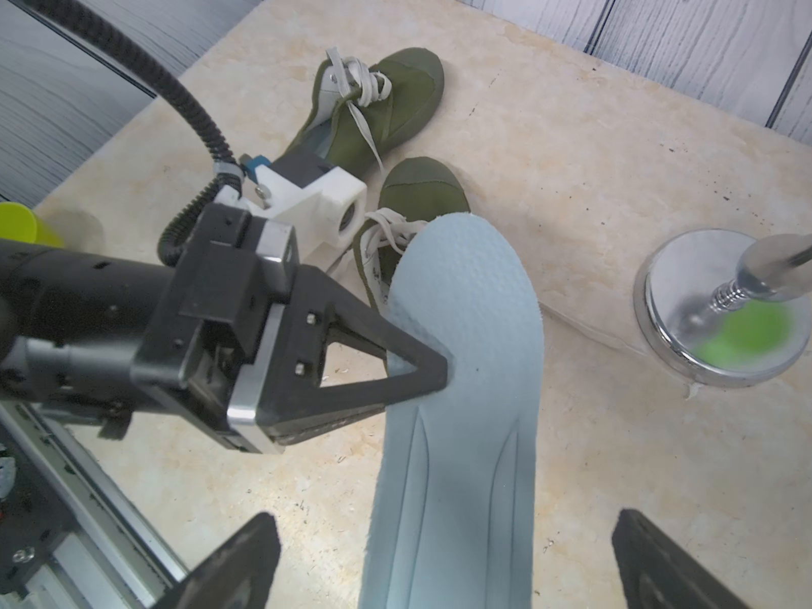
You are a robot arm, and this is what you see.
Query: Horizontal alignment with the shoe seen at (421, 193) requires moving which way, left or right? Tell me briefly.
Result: Left for the shoe seen at (421, 193).
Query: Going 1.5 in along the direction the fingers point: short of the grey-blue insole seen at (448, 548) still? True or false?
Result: false
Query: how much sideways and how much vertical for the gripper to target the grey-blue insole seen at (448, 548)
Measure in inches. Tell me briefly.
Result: 0.0 in left and 1.8 in down, then it's aligned.
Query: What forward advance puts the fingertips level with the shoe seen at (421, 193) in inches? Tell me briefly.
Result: 12.2 in along the approach axis.
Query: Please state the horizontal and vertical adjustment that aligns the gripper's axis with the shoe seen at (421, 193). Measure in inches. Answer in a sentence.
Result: The alignment correction needed for the shoe seen at (421, 193) in the gripper frame is 1.2 in left and 1.6 in up.
